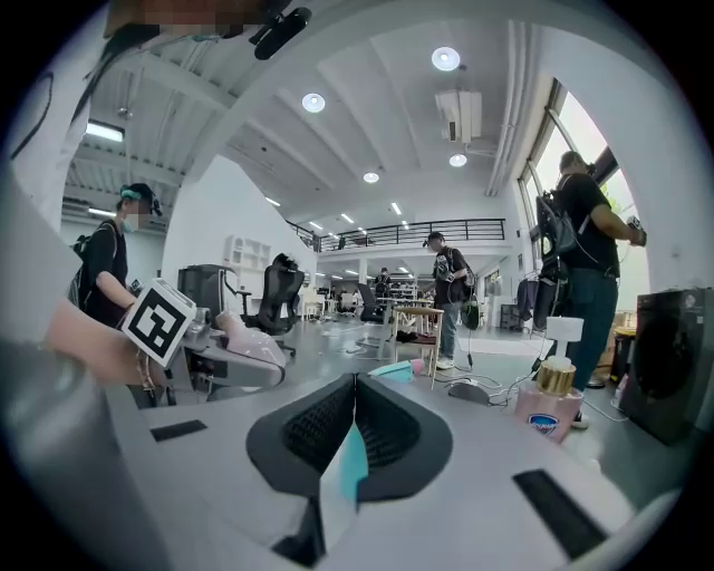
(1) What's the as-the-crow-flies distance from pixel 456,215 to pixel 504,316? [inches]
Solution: Measured point to point, pixel 456,215 and pixel 504,316 are 151.3 inches apart.
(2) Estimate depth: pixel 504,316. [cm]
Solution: The distance from the camera to pixel 504,316 is 412.5 centimetres.
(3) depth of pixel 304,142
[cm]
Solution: Along the camera's viewing axis, pixel 304,142 is 476.4 centimetres out.
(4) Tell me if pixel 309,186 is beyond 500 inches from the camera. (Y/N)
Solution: N
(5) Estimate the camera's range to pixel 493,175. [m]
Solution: The estimated depth of pixel 493,175 from the camera is 3.892 metres.
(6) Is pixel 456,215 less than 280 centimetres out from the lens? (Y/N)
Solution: N
